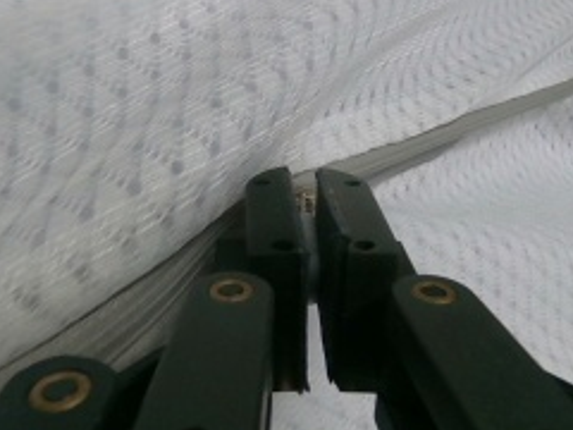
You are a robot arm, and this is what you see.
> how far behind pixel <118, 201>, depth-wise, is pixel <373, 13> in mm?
68
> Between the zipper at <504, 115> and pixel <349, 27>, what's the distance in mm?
68
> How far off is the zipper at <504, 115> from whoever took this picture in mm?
185
